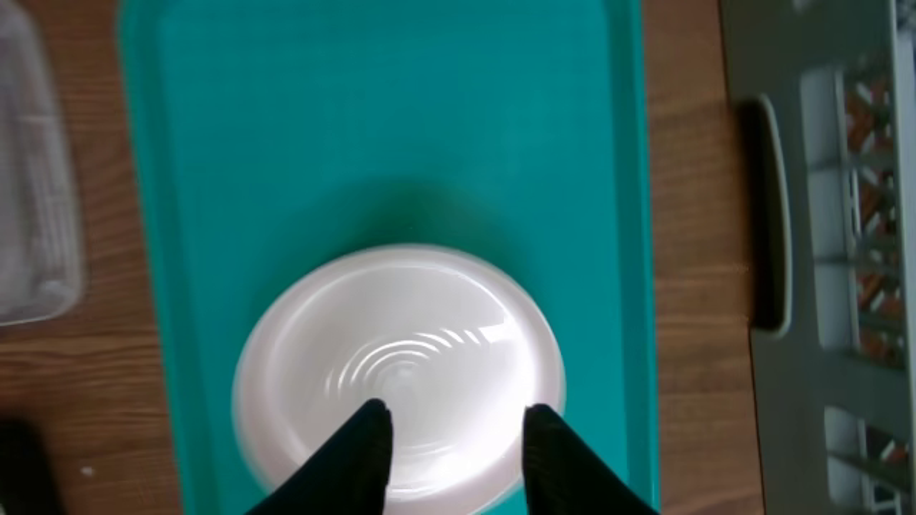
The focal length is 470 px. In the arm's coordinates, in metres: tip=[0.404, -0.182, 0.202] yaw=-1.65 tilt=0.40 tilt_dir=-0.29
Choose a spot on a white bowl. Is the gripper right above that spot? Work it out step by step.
White bowl: pixel (408, 328)
Spot straight below the gripper: (429, 292)
Error right in the image ≈ -0.012 m
Error up in the image ≈ -0.022 m
Image right, in the arm's axes = (cos(yaw), sin(yaw)) = (cos(-1.65), sin(-1.65)) = (-0.079, -0.997)
Image up, in the arm's axes = (-sin(yaw), cos(yaw)) = (0.997, -0.079)
Move = error right * image right + error up * image up = -0.012 * (-0.079, -0.997) + (-0.022) * (0.997, -0.079) = (-0.021, 0.014) m
Goal = tip + move = (0.404, -0.182) + (-0.021, 0.014) = (0.383, -0.168) m
Length of the move = sqrt((-0.021)^2 + 0.014^2) = 0.025 m
Lined up (within 0.02 m)? 0.025 >= 0.02, so no
